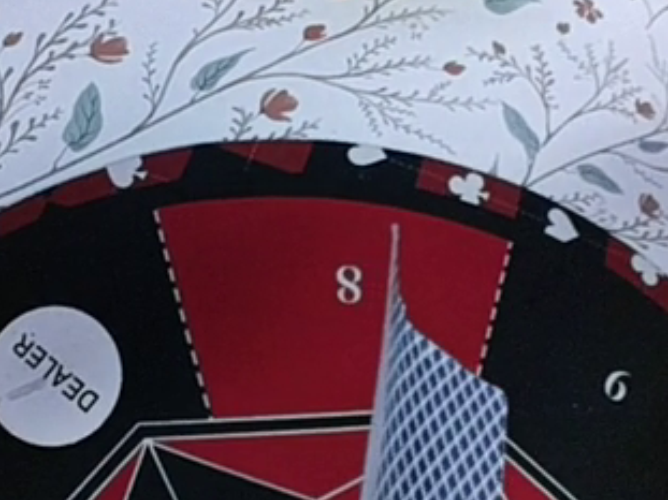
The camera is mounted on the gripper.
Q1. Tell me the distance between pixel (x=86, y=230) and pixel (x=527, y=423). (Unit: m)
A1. approx 0.172 m

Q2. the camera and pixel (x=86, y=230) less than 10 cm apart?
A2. no

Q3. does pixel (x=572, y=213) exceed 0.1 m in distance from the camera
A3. yes

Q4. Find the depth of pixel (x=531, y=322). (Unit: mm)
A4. That's 267 mm.

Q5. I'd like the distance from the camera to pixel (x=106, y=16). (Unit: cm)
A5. Pixel (x=106, y=16) sits about 29.0 cm away.

